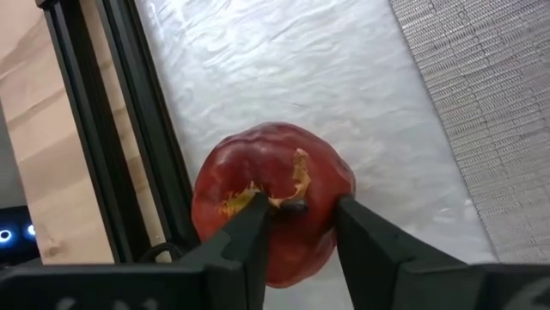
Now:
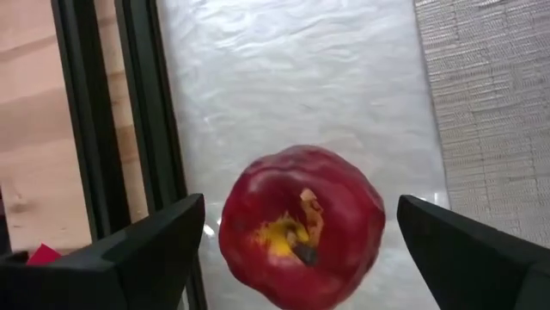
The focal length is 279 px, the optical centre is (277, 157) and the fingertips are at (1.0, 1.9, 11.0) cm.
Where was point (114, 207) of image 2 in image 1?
[133, 234]
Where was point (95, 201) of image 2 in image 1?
[115, 231]
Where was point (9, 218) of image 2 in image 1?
[46, 262]
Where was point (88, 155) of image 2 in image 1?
[103, 189]
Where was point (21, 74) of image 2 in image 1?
[40, 128]
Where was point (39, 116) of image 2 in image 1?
[59, 162]
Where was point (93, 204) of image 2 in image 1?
[113, 235]
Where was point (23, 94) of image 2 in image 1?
[44, 145]
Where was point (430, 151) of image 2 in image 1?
[429, 124]
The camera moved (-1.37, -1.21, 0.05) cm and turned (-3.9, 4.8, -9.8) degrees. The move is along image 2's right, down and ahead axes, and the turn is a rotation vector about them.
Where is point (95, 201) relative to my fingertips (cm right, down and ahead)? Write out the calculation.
Same point in image 1: (115, 231)
Lens distortion: small
Corrected for the turn = (115, 231) rotated by (3.9, -4.8, 9.8) degrees = (75, 183)
Parallax in x = 75 − 95 = -20 px
Pixels from centre = 75 − 277 = -202 px
Depth = (focal length × move right − pixels from centre × move ahead) / parallax = (279 × (-1.37) − (-202) × 0.05) / (-20) = (-382.23 − (-10.1)) / (-20) = -372.13 / (-20) = 18.6 cm
Right of the camera = (x − centre x) × depth / focal length = (95 − 277) × 18.6 / 279 = -12.1 cm
Down from the camera = (y − centre y) × depth / focal length = (201 − 157) × 18.6 / 279 = 2.9 cm
From the fingertips = (right, down, depth) − fingertips = (-12.1, 2.9, 18.6) − (1.0, 1.9, 11.0) = (-13.1, 1.0, 7.6) cm
Would the fingertips close on that exact spot? no
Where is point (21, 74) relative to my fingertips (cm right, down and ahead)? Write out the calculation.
Same point in image 1: (40, 128)
Lens distortion: small
Corrected for the turn = (40, 128) rotated by (3.9, -4.8, 9.8) degrees = (4, 59)
Parallax in x = 4 − 21 = -17 px
Pixels from centre = 4 − 277 = -273 px
Depth = (focal length × move right − pixels from centre × move ahead) / parallax = (279 × (-1.37) − (-273) × 0.05) / (-17) = (-382.23 − (-13.65)) / (-17) = -368.58 / (-17) = 21.7 cm
Right of the camera ≈ -20.2 cm
Down from the camera ≈ -6.5 cm
From the fingertips = (right, down, depth) − fingertips = (-20.2, -6.5, 21.7) − (1.0, 1.9, 11.0) = (-21.2, -8.4, 10.7) cm
Would the fingertips close on that exact spot? no
